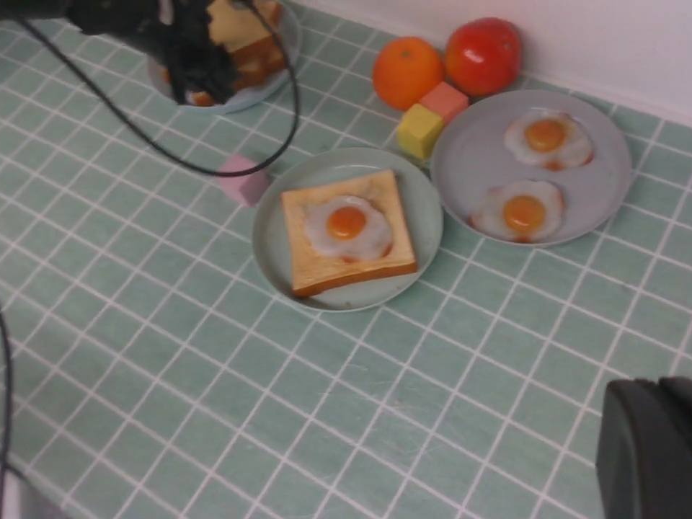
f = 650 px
Measured across, the fried egg at column 517, row 213 comes to 8.4 cm.
